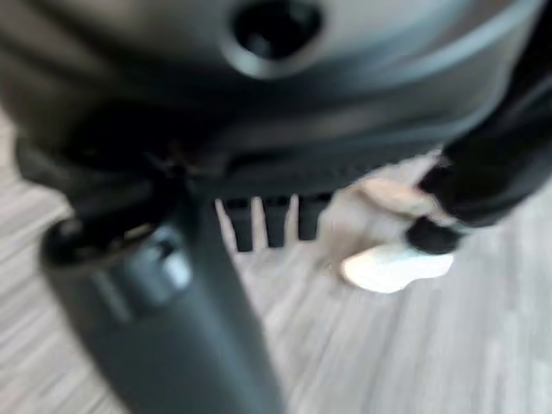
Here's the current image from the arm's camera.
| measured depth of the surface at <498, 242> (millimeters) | 726 |
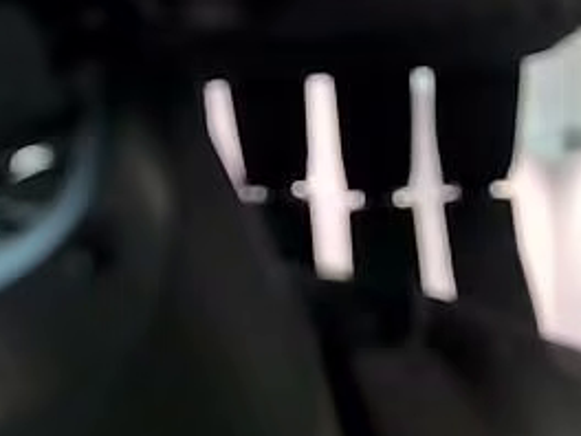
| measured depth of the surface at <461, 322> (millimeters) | 94 |
